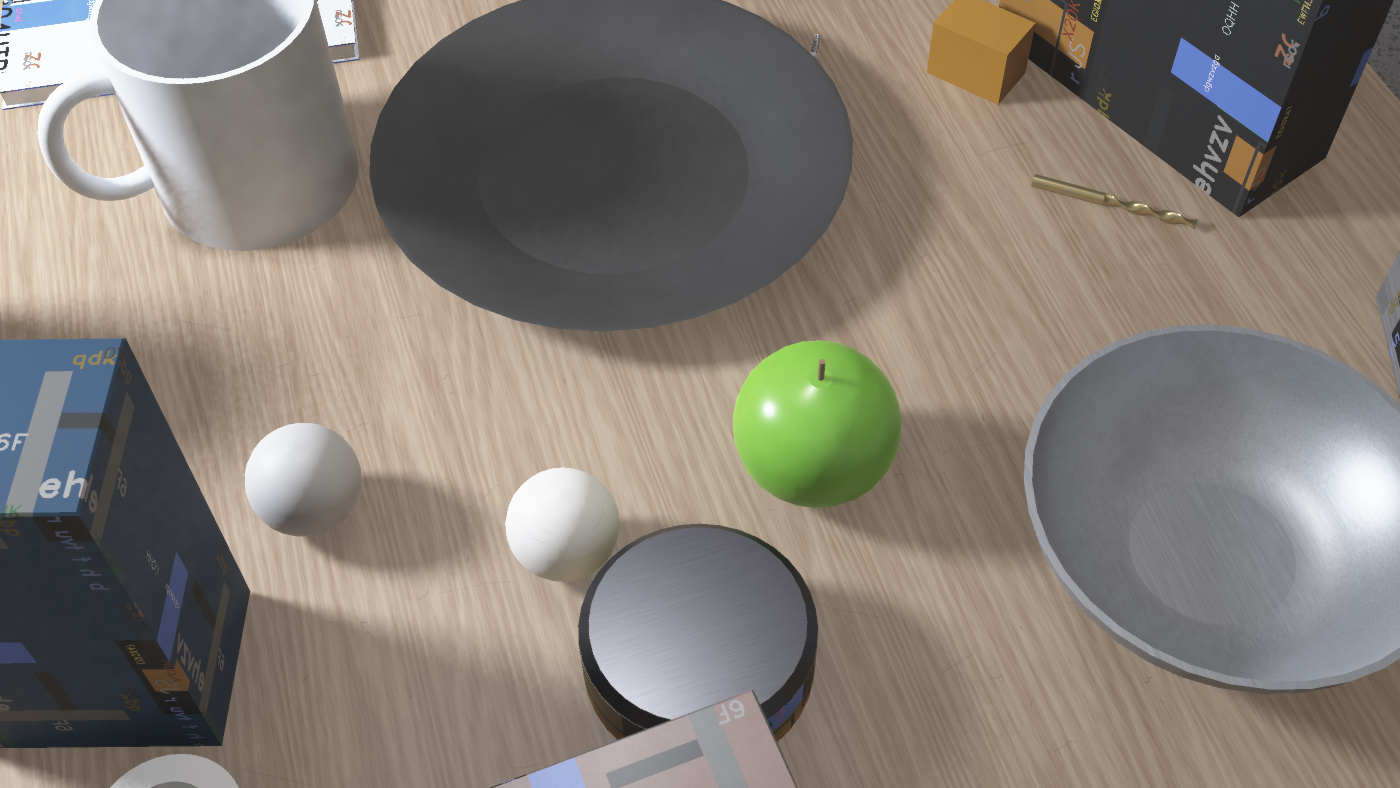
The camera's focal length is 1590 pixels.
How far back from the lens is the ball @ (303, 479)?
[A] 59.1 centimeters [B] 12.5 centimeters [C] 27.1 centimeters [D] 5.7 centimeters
[A] 59.1 centimeters

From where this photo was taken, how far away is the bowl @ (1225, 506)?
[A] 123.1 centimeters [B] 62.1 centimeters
[B] 62.1 centimeters

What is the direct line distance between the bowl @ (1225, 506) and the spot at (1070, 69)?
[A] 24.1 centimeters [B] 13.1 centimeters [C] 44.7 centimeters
[A] 24.1 centimeters

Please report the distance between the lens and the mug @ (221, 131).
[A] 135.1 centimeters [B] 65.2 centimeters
[B] 65.2 centimeters

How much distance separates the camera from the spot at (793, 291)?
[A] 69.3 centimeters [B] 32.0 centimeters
[A] 69.3 centimeters

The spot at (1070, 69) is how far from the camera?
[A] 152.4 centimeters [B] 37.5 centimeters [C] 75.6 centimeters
[C] 75.6 centimeters

